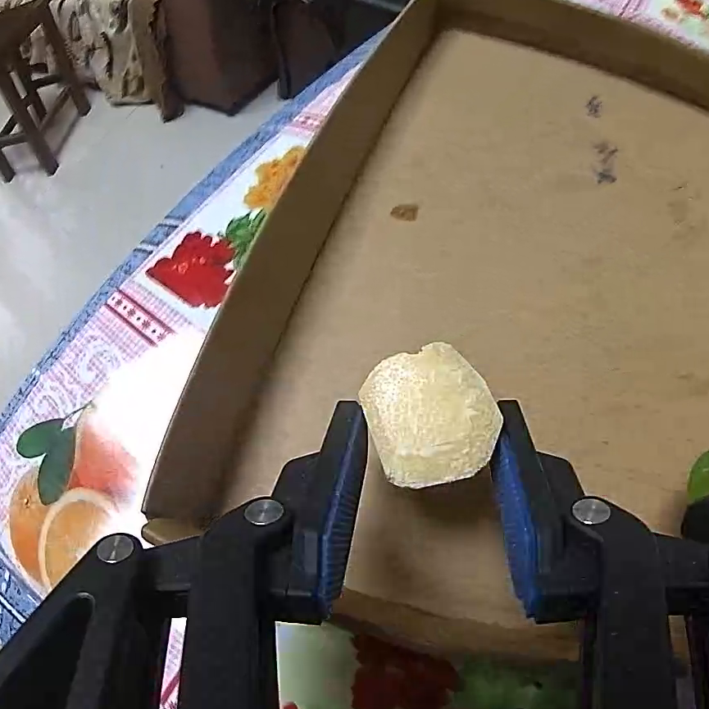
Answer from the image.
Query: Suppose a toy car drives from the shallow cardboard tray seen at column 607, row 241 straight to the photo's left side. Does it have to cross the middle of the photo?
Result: yes
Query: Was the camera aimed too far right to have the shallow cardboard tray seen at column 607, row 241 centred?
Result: no
